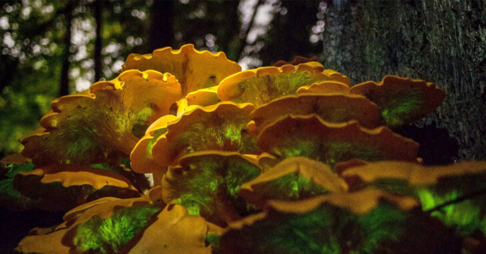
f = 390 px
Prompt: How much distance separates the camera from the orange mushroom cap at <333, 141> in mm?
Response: 261 mm

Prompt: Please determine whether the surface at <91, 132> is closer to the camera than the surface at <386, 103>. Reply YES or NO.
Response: NO

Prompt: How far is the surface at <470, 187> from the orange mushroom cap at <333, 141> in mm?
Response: 83 mm

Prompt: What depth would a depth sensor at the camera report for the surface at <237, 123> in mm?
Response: 328 mm

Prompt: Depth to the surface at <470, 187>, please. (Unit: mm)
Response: 213 mm

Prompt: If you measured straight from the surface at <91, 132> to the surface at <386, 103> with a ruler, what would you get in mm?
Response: 281 mm

